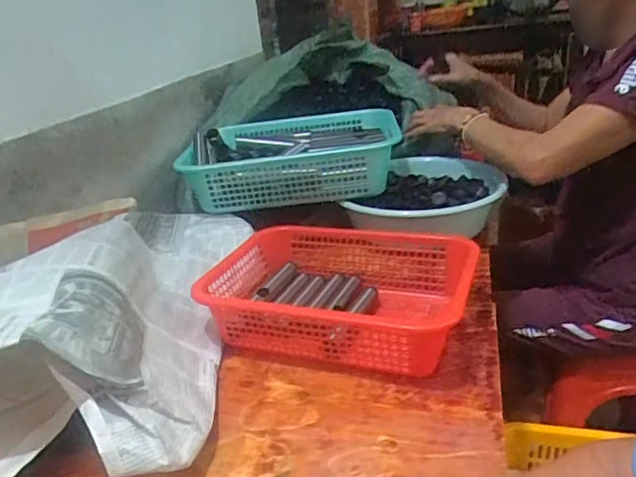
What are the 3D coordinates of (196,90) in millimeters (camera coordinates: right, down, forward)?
(-225, -273, 995)

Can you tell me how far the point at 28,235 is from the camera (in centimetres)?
68.7

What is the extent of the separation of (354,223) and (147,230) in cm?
32.7

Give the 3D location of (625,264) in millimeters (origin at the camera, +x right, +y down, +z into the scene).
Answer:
(485, 41, 892)

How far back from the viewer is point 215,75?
1.02m

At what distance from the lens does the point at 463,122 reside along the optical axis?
911mm

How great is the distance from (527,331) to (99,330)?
71.9 centimetres

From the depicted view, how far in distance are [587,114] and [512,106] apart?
196 millimetres

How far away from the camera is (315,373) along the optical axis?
659 mm

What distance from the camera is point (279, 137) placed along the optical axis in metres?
1.00

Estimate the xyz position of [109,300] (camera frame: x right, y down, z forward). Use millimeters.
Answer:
(-228, 68, 585)

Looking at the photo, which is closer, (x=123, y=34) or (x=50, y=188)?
(x=50, y=188)

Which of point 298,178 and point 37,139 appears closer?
point 37,139

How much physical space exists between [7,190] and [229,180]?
1.065 feet

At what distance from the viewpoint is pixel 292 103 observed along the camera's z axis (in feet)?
3.63

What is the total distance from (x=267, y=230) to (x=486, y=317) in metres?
0.33

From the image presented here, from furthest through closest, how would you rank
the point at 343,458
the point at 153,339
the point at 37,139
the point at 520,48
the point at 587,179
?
the point at 520,48, the point at 587,179, the point at 37,139, the point at 153,339, the point at 343,458

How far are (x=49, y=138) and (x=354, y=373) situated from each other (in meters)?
0.51

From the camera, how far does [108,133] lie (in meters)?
0.83

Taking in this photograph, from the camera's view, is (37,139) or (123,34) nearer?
(37,139)

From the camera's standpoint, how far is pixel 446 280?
0.77 meters

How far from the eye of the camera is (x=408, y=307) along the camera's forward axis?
2.489 feet

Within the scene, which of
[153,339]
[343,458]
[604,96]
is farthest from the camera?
[604,96]
